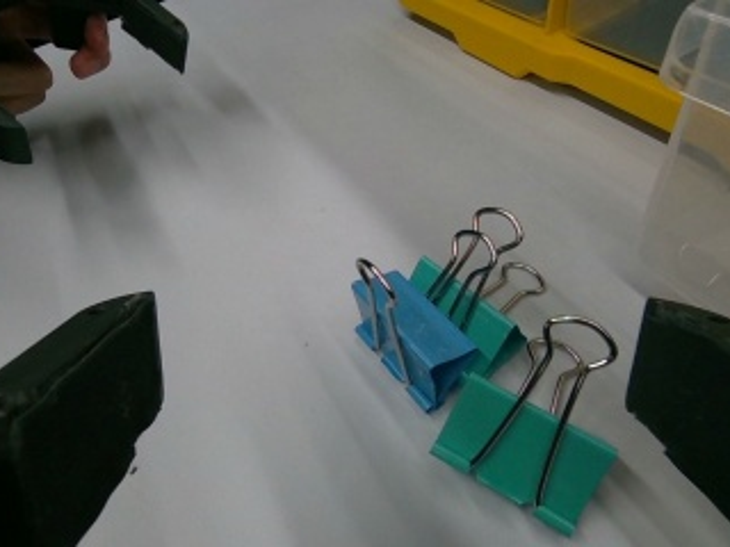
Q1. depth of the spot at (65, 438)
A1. Roughly 2.4 in.

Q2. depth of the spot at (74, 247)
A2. Roughly 9.7 in.

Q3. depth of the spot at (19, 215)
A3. Roughly 10.7 in.

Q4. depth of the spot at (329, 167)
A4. Roughly 10.1 in.

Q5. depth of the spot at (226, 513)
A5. Roughly 6.0 in.

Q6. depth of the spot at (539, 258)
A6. Roughly 7.7 in.

